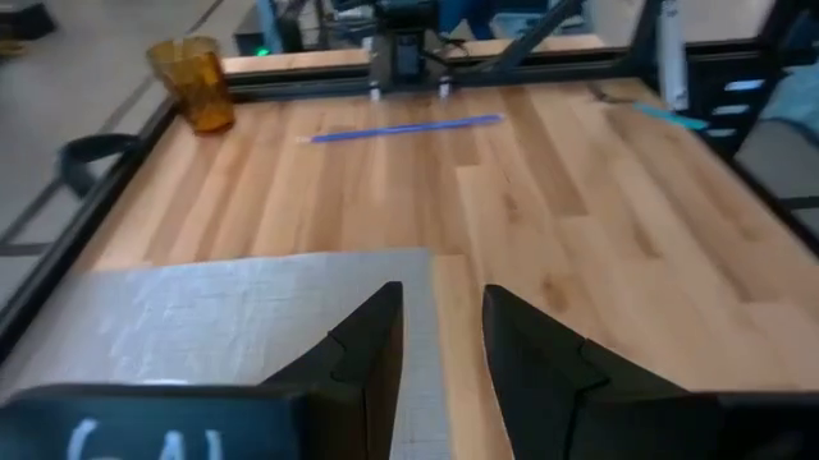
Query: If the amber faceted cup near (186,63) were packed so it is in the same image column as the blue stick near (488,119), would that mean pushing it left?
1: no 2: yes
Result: 1: no
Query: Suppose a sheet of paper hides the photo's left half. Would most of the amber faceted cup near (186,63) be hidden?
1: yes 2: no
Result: 1: yes
